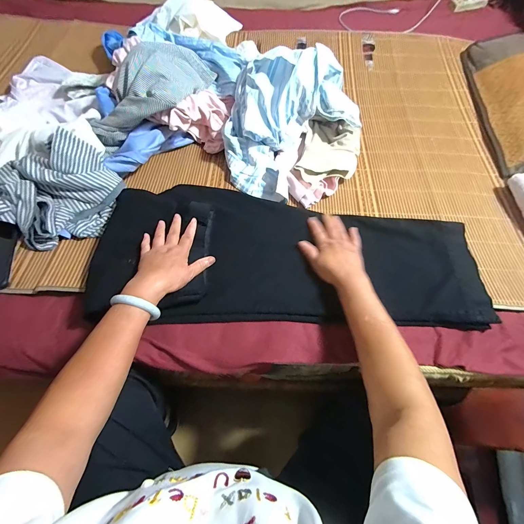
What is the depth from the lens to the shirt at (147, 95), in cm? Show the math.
Edge pixels: (90, 125), (196, 53)
Actual size across the line of sight ≈ 30.0 cm
Apparent size = √((196 − 90)² + (125 − 53)²) = 128 px
Focal length ≈ 270 px
Depth = focal length × actual size / apparent size = 270 × 30.0 / 128 = 63.3 cm
